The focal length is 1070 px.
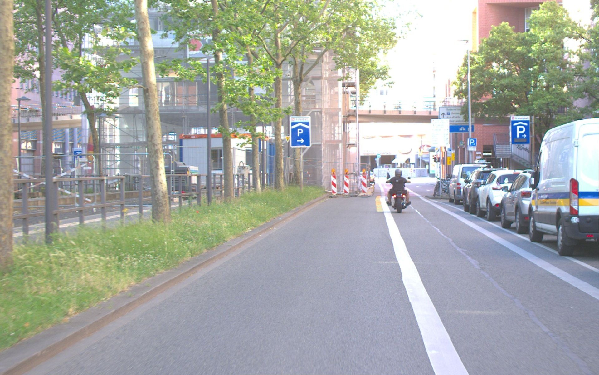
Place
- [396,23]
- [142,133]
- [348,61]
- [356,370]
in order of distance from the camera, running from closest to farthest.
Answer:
[356,370] < [396,23] < [348,61] < [142,133]

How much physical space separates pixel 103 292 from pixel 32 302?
1262 mm

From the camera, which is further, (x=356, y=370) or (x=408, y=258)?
(x=408, y=258)

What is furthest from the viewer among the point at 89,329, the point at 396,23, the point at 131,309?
the point at 396,23

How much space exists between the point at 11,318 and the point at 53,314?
0.50 m

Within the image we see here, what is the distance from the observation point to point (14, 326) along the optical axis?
9008 mm

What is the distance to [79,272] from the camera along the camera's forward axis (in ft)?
39.8

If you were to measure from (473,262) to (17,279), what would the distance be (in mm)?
8425

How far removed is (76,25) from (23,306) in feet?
173

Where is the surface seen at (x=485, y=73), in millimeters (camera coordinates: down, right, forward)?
(-6023, 10334, 58784)

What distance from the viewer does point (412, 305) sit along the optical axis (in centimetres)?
1200

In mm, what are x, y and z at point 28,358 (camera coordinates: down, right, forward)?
(1280, -1987, 7908)

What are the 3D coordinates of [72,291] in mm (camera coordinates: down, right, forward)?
(1131, -2385, 11341)

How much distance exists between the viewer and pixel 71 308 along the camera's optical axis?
10.2 metres

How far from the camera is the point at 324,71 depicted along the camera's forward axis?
72146 millimetres

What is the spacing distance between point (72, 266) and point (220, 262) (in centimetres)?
508

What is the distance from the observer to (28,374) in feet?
25.3

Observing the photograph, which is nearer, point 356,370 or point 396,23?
point 356,370

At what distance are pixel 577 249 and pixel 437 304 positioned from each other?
796 centimetres

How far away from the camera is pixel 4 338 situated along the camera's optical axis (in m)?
8.45

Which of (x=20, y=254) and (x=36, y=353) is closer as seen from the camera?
(x=36, y=353)

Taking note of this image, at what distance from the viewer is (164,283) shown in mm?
13073

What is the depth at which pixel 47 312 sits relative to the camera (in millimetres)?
9700
